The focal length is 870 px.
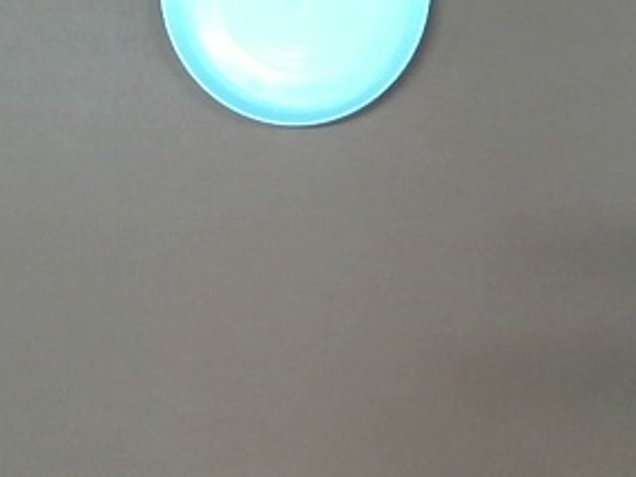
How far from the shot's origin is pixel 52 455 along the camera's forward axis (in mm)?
675

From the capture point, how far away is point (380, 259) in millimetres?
634

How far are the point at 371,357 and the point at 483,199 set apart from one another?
143 mm

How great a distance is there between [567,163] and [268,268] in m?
0.23

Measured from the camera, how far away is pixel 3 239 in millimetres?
657

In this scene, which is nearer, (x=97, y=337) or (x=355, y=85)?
(x=355, y=85)

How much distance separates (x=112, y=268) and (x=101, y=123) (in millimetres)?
107

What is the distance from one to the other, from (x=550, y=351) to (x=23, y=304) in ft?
1.30

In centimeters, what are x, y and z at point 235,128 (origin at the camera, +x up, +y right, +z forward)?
(7.9, -5.9, 63.1)

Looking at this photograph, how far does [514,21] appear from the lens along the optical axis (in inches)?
23.82

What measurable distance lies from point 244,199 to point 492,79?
19.7cm

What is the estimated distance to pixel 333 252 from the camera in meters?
0.64

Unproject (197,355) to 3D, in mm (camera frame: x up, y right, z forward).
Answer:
(-89, -90, 655)

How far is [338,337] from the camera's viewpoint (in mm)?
644

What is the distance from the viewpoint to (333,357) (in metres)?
0.65

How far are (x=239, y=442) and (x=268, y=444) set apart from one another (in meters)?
0.02

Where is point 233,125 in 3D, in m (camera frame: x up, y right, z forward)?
(0.080, -0.060, 0.631)

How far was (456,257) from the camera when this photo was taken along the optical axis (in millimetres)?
628

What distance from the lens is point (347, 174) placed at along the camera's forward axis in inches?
24.73

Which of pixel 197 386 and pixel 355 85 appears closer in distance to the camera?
pixel 355 85
